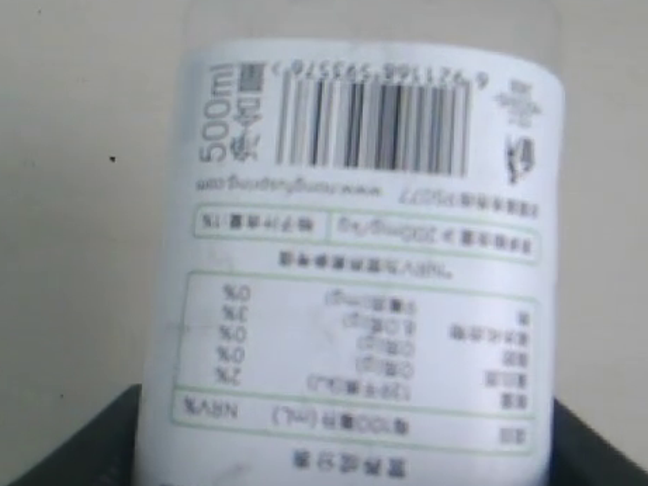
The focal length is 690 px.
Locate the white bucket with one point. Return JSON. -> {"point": null}
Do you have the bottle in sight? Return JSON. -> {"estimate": true}
